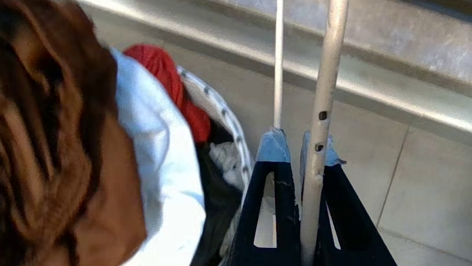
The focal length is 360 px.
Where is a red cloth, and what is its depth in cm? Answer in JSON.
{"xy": [152, 56], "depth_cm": 43.3}
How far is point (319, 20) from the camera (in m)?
0.532
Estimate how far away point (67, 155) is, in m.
0.333
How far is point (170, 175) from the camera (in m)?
0.431
